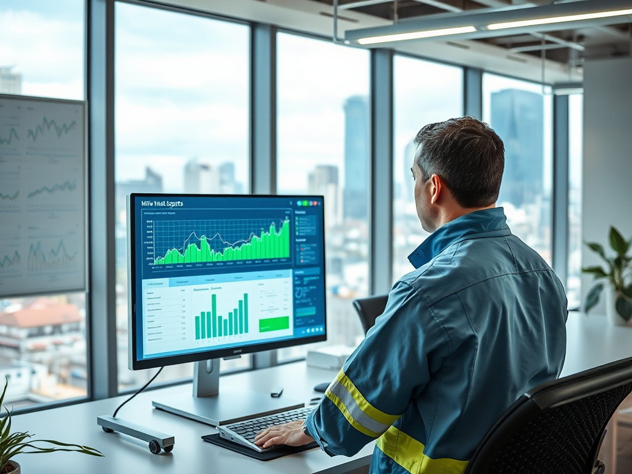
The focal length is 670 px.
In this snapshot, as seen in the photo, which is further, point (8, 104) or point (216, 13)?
point (216, 13)

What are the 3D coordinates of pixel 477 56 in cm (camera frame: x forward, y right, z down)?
(542, 130, -146)

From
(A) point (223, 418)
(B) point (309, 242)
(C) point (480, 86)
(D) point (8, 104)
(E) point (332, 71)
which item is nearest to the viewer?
(A) point (223, 418)

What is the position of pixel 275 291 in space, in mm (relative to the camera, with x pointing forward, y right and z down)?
(2043, -123, 166)

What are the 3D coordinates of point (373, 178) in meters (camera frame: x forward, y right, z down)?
(5.04, 0.43, -0.44)

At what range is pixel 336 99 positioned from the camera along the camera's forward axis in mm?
4754

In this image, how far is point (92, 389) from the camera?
3473 millimetres

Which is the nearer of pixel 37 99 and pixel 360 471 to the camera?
pixel 360 471

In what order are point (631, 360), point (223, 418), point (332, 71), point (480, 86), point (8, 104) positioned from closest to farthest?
1. point (631, 360)
2. point (223, 418)
3. point (8, 104)
4. point (332, 71)
5. point (480, 86)

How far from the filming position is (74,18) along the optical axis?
11.1ft

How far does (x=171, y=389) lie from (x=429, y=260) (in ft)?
3.75

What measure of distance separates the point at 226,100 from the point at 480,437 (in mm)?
3183

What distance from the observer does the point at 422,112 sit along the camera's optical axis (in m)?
5.43

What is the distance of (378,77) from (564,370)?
293 centimetres

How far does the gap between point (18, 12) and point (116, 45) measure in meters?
0.50

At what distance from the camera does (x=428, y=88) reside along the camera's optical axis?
5.50m

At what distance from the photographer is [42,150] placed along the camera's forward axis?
122 inches

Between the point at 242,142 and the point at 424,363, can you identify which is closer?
the point at 424,363

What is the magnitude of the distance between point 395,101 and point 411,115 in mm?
217

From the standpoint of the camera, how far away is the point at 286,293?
207 centimetres

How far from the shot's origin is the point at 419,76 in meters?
5.41

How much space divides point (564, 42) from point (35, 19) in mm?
4111

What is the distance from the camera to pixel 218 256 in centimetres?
192
